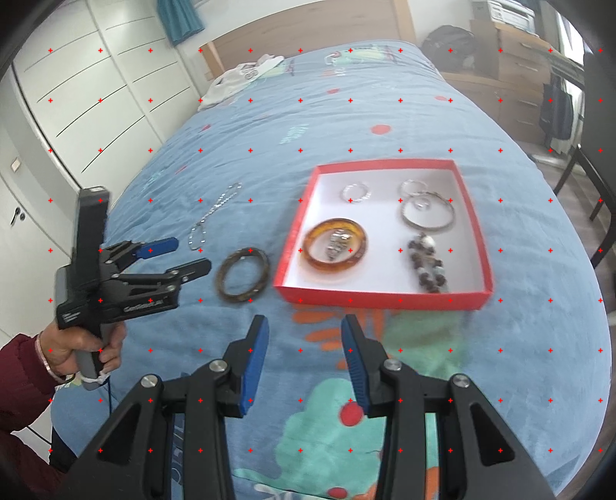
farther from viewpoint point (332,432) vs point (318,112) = point (318,112)
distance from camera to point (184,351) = 0.251 m
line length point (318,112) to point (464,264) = 0.533 m
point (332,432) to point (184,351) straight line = 0.198 m
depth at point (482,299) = 0.156 m
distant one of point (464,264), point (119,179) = point (119,179)
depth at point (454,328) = 0.174 m
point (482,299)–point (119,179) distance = 1.616 m
